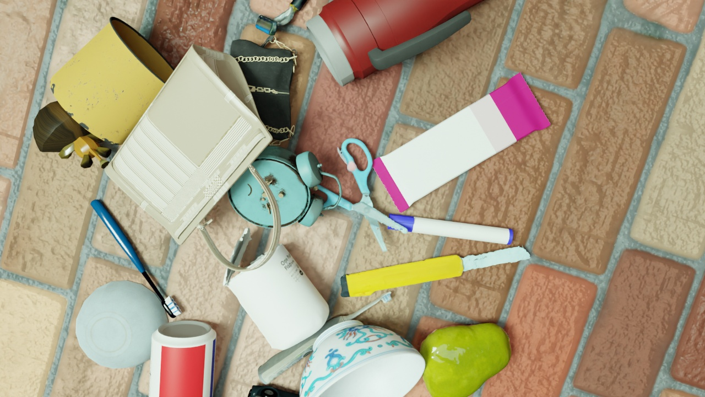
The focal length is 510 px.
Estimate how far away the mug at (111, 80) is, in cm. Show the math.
Opposite edges: (76, 121), (151, 45)
True span across the view ≈ 11.6 cm
Span in pixels = √((151 − 76)² + (121 − 45)²) = 107 px
Distance from the camera = focal length × true span / span in pixels = 510 × 11.6 / 107 = 55.3 cm
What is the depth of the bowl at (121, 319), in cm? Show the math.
Opposite edges: (75, 321), (167, 321)
True span across the view ≈ 10.8 cm
Span in pixels = 167 − 75 = 92 px
Distance from the camera = focal length × true span / span in pixels = 510 × 10.8 / 92 = 59.9 cm
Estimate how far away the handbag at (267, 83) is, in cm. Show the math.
Opposite edges: (240, 39), (288, 139)
True span across the view ≈ 12.3 cm
Span in pixels = √((288 − 240)² + (139 − 39)²) = 111 px
Distance from the camera = focal length × true span / span in pixels = 510 × 12.3 / 111 = 56.5 cm
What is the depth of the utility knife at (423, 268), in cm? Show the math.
Opposite edges: (341, 287), (528, 252)
True span across the view ≈ 22.2 cm
Span in pixels = √((528 − 341)² + (287 − 252)²) = 190 px
Distance from the camera = focal length × true span / span in pixels = 510 × 22.2 / 190 = 59.6 cm
